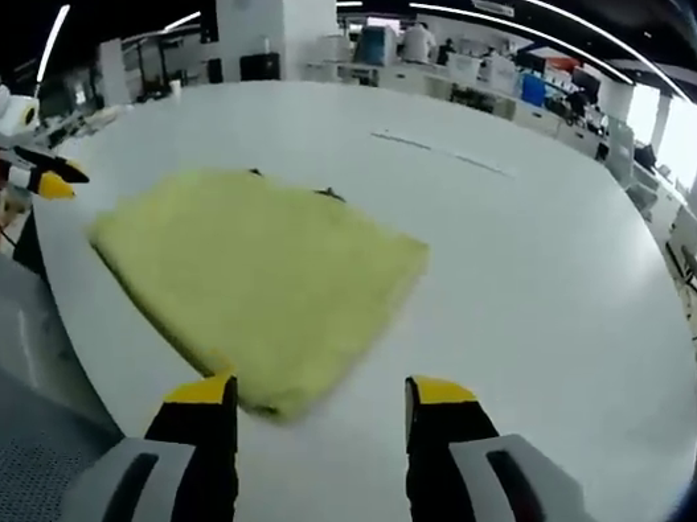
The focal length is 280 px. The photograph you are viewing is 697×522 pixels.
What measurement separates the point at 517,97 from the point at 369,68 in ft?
4.252

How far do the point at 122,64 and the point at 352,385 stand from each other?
6.996 meters

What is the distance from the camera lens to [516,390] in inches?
6.30

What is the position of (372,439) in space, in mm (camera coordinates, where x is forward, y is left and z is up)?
(140, -16, -104)

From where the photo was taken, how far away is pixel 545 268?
25.4cm

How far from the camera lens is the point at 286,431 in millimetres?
140

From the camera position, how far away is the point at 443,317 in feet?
0.681

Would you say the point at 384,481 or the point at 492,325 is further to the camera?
the point at 492,325

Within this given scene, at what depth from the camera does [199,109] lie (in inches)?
29.46

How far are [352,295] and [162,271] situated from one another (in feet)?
0.583

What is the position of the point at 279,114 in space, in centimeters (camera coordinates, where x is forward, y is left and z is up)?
(61.9, 16.5, 36.9)

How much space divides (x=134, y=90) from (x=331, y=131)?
21.594 ft

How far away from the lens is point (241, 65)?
216.0 centimetres

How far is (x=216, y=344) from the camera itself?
0.561ft

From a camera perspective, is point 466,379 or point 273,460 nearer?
point 273,460

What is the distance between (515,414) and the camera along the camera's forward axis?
14.7cm

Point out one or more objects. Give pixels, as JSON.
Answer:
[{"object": "white pillar", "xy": [274, 5]}]

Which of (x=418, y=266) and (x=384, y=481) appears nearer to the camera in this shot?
(x=384, y=481)
